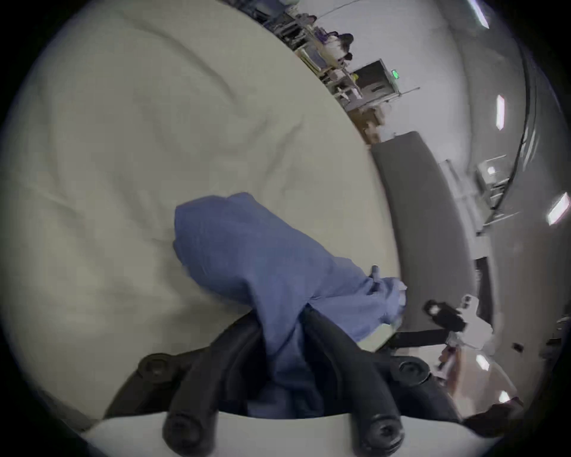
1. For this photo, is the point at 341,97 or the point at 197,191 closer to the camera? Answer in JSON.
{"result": "point at 197,191"}
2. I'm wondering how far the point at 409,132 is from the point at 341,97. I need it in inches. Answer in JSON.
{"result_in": 134.4}
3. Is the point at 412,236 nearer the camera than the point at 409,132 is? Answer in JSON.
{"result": true}
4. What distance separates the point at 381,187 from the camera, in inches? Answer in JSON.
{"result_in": 42.7}
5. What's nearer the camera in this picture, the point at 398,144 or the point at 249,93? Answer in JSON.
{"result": "point at 249,93"}
